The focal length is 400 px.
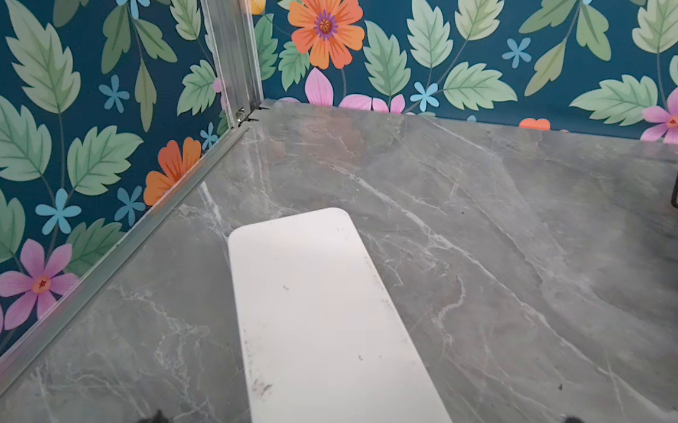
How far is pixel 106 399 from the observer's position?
21.6 cm

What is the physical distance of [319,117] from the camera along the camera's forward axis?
1.492 ft

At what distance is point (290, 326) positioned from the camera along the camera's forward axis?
17.5 cm

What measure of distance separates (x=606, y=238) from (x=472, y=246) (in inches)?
4.00

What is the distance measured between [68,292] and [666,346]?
40.5 centimetres

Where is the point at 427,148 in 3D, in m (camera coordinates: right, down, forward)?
(0.089, -0.058, 0.392)

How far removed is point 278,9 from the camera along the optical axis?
456 mm

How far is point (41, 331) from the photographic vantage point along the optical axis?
0.28 metres

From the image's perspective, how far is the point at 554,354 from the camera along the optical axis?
0.706ft

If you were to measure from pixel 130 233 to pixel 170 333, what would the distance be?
0.13 meters

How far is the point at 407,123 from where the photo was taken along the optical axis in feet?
1.43

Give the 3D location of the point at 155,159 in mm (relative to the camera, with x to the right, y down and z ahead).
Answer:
(-172, -46, 387)

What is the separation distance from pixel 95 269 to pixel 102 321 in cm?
7.5

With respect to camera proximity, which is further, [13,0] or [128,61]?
[128,61]

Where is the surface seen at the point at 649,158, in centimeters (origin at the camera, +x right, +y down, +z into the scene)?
(30.2, -4.8, 36.9)

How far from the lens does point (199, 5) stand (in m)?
0.41

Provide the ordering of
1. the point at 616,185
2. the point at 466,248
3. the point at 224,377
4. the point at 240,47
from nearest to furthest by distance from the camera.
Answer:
the point at 224,377
the point at 466,248
the point at 616,185
the point at 240,47

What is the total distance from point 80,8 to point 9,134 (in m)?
0.10

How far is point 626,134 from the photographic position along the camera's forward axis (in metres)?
0.40

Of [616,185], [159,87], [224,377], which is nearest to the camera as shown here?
[224,377]

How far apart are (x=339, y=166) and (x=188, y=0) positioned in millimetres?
209

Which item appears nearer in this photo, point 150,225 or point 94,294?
point 94,294

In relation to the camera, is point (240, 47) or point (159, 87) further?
point (240, 47)
